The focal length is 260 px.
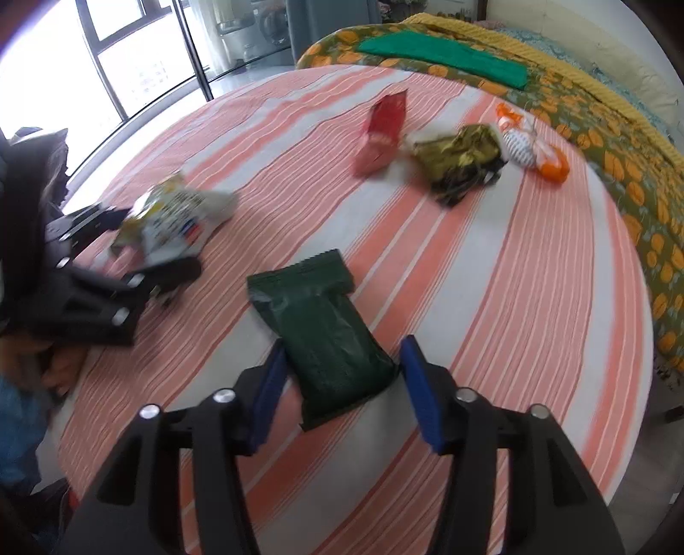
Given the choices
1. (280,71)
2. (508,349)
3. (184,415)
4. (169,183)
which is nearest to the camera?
(184,415)

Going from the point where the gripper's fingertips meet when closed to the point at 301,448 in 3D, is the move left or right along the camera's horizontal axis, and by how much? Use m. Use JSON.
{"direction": "left", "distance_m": 0.020}

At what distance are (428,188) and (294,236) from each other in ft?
0.336

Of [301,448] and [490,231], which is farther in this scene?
[490,231]

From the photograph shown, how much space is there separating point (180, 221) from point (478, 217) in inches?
7.90

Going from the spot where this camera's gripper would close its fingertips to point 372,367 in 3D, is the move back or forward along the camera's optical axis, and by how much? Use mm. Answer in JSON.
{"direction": "back", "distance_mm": 19}

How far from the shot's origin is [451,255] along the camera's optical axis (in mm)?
149

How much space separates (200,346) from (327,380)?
0.262 feet

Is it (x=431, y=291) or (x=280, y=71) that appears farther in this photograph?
(x=280, y=71)

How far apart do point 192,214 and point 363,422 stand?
0.522 ft

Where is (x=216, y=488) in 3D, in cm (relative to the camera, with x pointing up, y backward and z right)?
(-4.5, -4.0, -2.8)

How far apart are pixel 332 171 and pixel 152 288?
0.152 metres

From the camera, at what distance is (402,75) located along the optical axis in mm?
298

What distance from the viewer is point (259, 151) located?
0.718 feet

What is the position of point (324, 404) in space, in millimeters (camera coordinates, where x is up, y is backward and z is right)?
(-53, -107, -7)

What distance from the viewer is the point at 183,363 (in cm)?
12.9

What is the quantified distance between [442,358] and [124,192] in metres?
0.370

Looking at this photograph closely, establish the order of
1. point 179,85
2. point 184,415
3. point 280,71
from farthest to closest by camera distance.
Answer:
point 179,85 > point 280,71 > point 184,415

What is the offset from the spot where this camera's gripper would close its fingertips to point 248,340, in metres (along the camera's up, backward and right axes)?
(0.005, -0.004, -0.051)

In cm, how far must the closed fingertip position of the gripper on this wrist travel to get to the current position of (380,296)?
3.7

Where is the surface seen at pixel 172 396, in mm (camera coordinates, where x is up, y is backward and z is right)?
(-66, -118, -97)

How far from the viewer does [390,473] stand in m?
0.097

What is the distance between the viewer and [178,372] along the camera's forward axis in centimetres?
12.6

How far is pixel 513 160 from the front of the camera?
19.3 centimetres

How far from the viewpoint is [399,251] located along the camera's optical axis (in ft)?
0.501

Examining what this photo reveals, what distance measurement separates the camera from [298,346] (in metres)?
0.114
